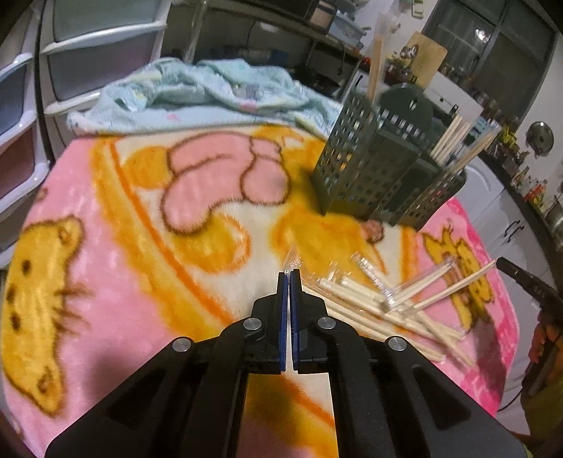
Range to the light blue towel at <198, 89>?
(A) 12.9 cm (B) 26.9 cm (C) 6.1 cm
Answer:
(B)
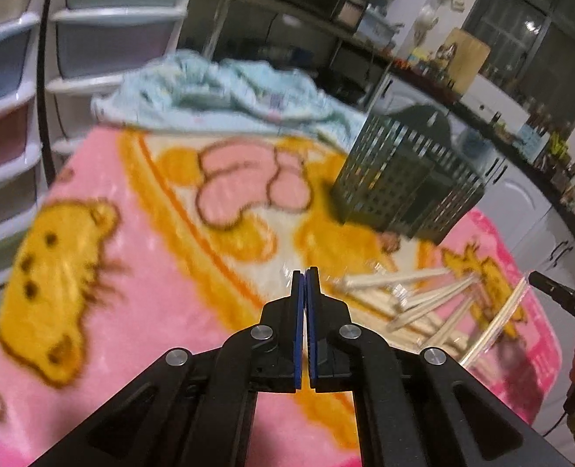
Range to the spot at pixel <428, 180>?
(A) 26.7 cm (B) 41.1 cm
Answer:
(A)
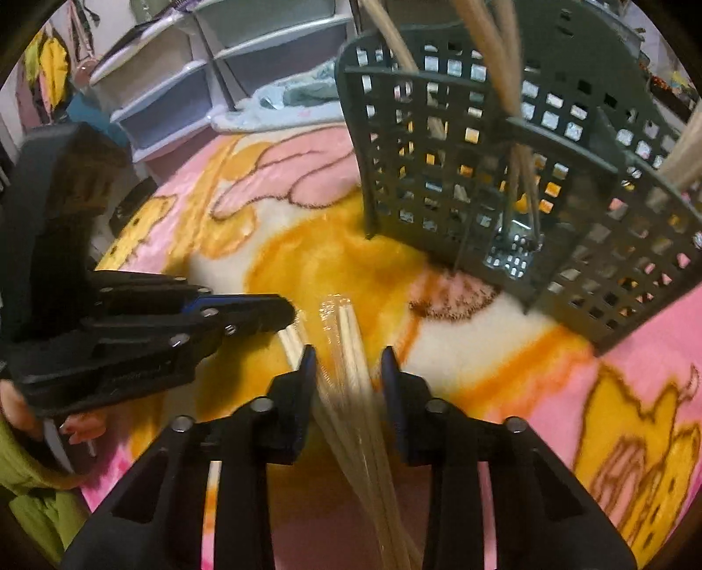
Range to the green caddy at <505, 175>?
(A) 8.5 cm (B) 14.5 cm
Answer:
(A)
